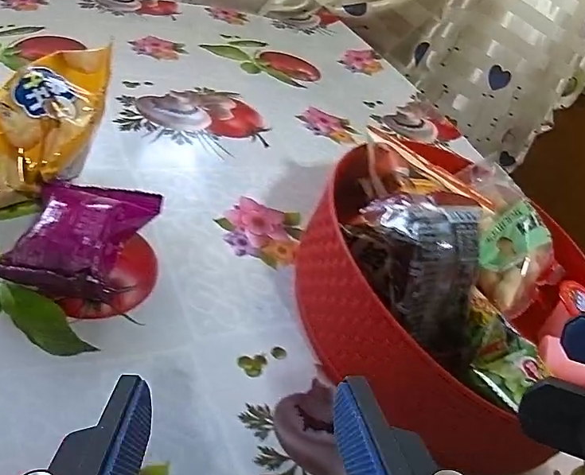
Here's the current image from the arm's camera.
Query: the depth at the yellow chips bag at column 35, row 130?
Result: In camera coordinates, the yellow chips bag at column 35, row 130 has a depth of 21.3 cm.
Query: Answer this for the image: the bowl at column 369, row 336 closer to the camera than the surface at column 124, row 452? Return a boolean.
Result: False
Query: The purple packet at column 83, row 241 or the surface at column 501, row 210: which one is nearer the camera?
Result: Between the purple packet at column 83, row 241 and the surface at column 501, row 210, the one that comes first in depth is the purple packet at column 83, row 241.
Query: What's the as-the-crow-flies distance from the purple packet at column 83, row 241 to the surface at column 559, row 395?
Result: The distance from the purple packet at column 83, row 241 to the surface at column 559, row 395 is 18.3 cm.
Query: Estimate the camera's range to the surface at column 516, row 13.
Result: Along the camera's viewing axis, the surface at column 516, row 13 is 74.4 cm out.
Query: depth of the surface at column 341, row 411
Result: The surface at column 341, row 411 lies at roughly 11.3 cm from the camera.
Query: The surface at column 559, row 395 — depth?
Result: From the viewpoint of this photo, the surface at column 559, row 395 is 11.1 cm away.
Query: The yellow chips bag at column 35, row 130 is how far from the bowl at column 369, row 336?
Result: Measured point to point, the bowl at column 369, row 336 and the yellow chips bag at column 35, row 130 are 18.5 cm apart.
